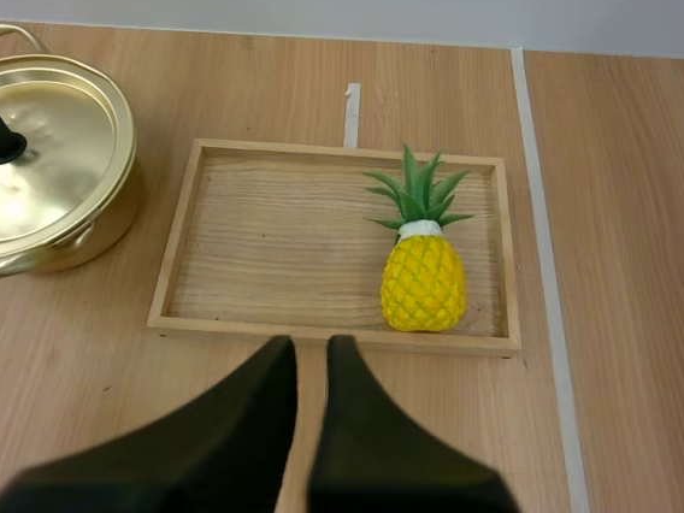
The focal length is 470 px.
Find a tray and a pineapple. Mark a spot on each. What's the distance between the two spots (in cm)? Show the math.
Tray: pixel (279, 248), depth: about 36.6 cm
Pineapple: pixel (423, 282), depth: about 29.8 cm
Offset in the image plane: about 10.5 cm
Depth offset = 36.6 - 29.8 = 6.8 cm
Total distance = sqrt(offset in the image plane^2 + depth offset^2) = sqrt(10.5^2 + 6.8^2) = 12.5 cm
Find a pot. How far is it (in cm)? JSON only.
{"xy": [43, 165], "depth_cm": 31.4}
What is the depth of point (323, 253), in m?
0.366
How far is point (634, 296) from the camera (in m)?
0.366
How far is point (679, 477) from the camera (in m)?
0.313
